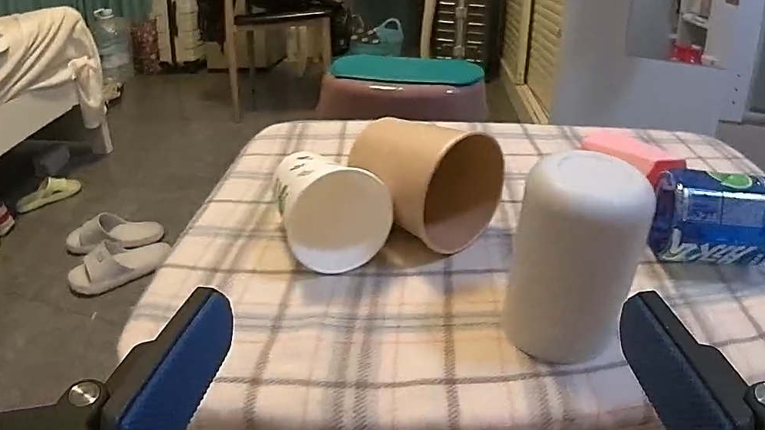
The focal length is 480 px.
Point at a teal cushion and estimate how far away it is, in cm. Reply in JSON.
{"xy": [354, 66], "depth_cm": 93.2}
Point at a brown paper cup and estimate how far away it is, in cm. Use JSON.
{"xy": [457, 196], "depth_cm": 36.5}
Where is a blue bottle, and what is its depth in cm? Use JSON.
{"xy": [711, 216], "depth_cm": 28.2}
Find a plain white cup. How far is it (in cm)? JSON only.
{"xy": [336, 213], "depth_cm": 29.0}
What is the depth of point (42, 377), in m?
0.642
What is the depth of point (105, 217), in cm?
106.7
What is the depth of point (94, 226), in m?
1.018
